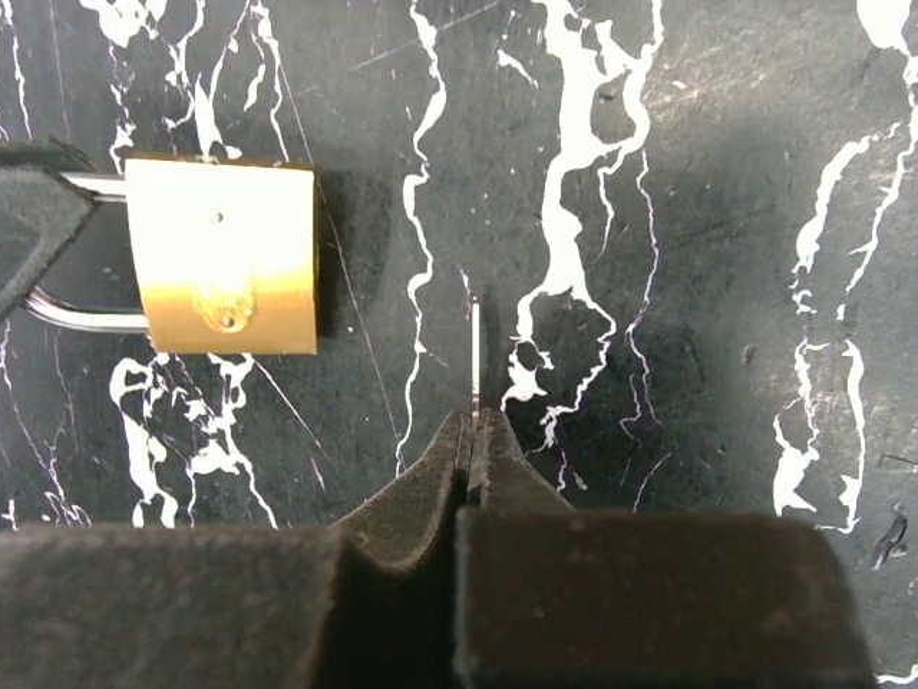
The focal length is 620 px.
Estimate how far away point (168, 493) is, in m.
0.209
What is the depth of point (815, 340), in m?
0.131
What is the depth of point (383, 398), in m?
0.170
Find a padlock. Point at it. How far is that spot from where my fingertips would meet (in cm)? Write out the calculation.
Where the fingertips would meet: pixel (475, 424), depth ≈ 14.9 cm
Padlock: pixel (218, 214), depth ≈ 14.0 cm
Ahead = object depth - fingertip depth = 14.0 - 14.9 = -0.9 cm
Right of the fingertips ≈ -5.8 cm
Down from the fingertips ≈ -4.8 cm
Total distance = √(ahead² + right² + down²) = √((-0.9)² + (-5.8)² + (-4.8)²) = 7.6 cm
